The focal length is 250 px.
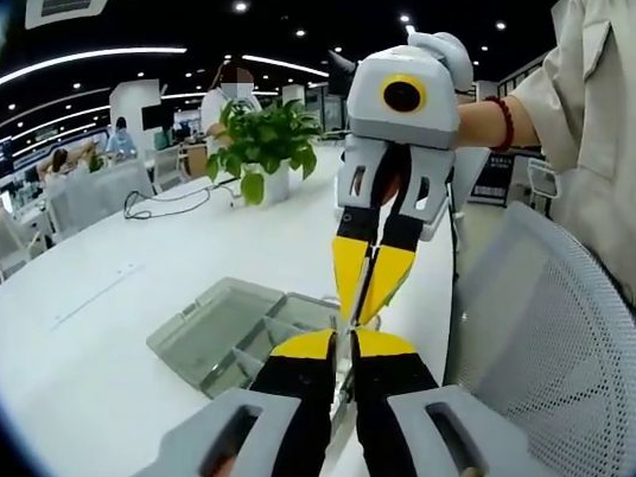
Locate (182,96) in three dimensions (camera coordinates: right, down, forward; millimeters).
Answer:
(-3194, -3107, 4423)

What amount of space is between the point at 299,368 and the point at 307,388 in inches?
0.48

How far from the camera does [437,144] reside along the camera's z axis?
148 millimetres

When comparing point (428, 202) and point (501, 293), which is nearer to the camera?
point (428, 202)

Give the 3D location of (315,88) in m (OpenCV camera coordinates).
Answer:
(-0.133, -3.398, 4.980)

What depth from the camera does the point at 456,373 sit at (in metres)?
0.212

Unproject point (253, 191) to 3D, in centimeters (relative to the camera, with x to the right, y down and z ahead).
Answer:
(-17.6, -12.4, 65.2)

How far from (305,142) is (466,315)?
22.64 inches

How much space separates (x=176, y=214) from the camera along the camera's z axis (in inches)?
28.35

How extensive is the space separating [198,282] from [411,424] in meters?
0.416

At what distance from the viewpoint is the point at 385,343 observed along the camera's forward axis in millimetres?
91

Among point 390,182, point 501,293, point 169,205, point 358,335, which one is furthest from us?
point 169,205

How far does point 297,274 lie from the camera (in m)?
0.405

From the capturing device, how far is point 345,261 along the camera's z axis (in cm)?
13.8

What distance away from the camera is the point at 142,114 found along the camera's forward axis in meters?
2.602

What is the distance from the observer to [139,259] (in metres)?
0.468

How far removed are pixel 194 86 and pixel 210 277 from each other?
600.7 centimetres

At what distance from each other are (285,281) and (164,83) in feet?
19.641

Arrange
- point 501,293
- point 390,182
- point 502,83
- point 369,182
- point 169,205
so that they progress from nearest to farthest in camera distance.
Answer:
point 369,182, point 390,182, point 501,293, point 169,205, point 502,83

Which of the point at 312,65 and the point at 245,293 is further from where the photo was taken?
the point at 312,65

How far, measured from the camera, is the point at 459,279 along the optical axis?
33.8cm

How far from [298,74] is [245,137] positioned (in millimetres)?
5536
